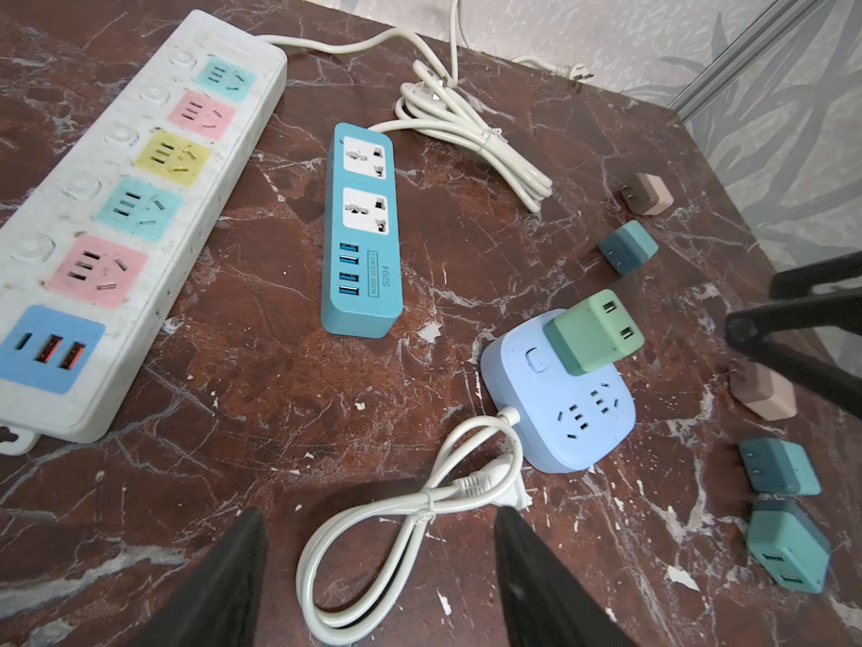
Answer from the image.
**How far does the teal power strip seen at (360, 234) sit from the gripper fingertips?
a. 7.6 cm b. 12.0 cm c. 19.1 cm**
c. 19.1 cm

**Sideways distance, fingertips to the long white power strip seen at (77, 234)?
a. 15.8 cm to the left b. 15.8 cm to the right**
a. 15.8 cm to the left

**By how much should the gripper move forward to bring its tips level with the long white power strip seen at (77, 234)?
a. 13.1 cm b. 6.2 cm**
a. 13.1 cm

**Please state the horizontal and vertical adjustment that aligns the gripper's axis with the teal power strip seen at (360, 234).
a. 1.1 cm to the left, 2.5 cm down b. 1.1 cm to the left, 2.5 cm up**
b. 1.1 cm to the left, 2.5 cm up

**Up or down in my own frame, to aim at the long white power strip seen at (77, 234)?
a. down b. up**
b. up

